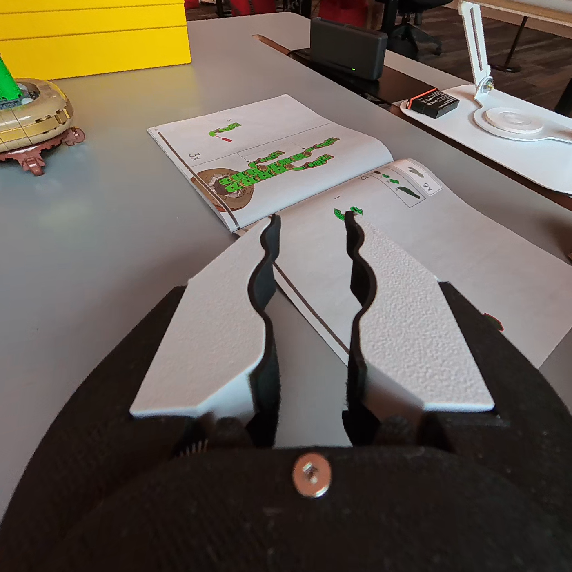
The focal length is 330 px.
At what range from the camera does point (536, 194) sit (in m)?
0.263

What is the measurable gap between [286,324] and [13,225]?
0.221 meters

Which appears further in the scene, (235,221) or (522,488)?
(235,221)

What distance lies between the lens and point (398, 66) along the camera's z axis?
470 mm

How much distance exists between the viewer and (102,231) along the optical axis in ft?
0.833

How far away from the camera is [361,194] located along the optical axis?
0.255 meters

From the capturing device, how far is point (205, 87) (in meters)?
0.421

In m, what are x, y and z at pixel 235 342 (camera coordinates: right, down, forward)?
(-0.011, 0.012, 0.080)

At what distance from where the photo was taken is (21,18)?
0.378 metres

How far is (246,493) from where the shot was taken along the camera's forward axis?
5.3 centimetres

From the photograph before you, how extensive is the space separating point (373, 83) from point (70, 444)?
508mm

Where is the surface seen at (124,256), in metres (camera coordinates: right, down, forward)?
(-0.109, -0.024, 0.237)

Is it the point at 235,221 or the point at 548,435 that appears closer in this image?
the point at 548,435

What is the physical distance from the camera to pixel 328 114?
367mm

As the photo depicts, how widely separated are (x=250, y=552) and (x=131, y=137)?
1.246 feet

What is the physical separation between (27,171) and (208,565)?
0.364 m

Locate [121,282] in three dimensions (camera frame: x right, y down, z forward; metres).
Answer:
(-0.103, -0.006, 0.223)

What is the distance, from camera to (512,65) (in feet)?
7.799

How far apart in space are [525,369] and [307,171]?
24.3 cm

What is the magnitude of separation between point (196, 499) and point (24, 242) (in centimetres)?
26.6
